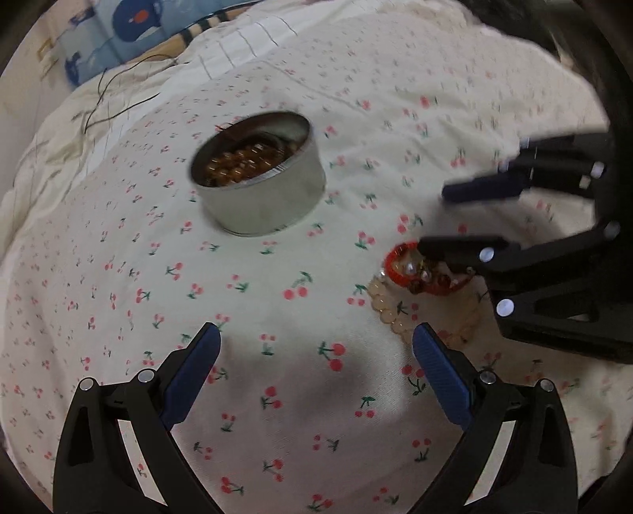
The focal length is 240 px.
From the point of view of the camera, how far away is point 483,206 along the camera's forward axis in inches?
5.45

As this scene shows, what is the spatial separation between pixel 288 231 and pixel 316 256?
1.16 inches

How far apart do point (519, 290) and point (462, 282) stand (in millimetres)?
54

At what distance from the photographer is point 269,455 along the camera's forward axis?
0.101 metres

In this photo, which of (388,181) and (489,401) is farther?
(388,181)

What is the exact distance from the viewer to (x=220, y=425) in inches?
4.54

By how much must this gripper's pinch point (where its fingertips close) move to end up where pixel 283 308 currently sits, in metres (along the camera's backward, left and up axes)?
(-0.007, 0.018, 0.006)

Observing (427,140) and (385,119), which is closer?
(427,140)

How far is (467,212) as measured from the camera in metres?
0.141

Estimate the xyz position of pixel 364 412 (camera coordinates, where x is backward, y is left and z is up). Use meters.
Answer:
(-0.106, -0.026, -0.080)

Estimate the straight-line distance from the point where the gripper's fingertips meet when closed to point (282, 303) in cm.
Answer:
2.2

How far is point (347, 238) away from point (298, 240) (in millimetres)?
32

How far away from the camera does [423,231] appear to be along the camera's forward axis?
0.143 metres

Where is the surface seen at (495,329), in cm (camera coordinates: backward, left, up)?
(-10.5, -10.1, -4.0)

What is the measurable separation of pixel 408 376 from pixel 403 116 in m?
0.215

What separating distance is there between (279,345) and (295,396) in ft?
0.100

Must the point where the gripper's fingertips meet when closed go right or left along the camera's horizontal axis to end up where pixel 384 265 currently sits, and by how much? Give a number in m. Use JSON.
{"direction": "right", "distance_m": 0.040}

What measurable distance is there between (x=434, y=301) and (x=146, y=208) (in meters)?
0.267

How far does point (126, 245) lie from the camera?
190 millimetres

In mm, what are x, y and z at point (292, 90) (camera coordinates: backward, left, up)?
(-246, 27, 204)

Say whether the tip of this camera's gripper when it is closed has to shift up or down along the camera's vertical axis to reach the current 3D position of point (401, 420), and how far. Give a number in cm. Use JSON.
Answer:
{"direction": "down", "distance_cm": 4.9}

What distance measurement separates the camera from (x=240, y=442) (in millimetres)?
108

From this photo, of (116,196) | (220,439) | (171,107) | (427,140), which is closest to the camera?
(220,439)

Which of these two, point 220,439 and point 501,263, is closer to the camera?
point 501,263

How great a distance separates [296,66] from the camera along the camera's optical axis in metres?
0.274

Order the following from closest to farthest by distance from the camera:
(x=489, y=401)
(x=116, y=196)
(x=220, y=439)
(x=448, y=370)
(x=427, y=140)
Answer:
(x=489, y=401) < (x=448, y=370) < (x=220, y=439) < (x=427, y=140) < (x=116, y=196)

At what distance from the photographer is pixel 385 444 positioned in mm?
94
